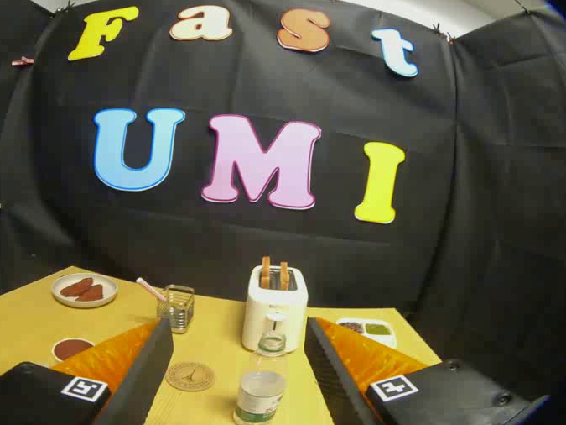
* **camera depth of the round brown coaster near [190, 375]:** 384 millimeters
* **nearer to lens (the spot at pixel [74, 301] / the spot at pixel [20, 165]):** The spot at pixel [74, 301]
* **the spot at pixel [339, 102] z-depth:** 819 millimeters
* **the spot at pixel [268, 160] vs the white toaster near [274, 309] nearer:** The white toaster near [274, 309]
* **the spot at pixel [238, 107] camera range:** 774 millimeters
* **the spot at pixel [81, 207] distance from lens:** 740 millimeters
